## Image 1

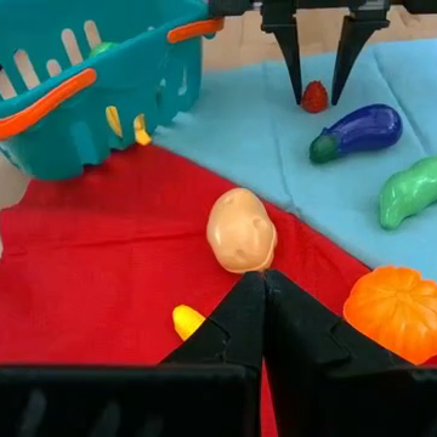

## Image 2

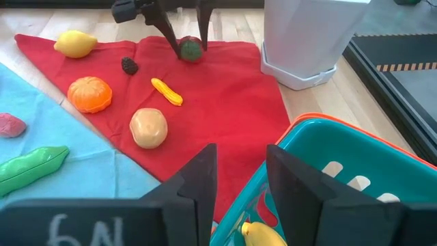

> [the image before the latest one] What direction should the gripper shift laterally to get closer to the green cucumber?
right
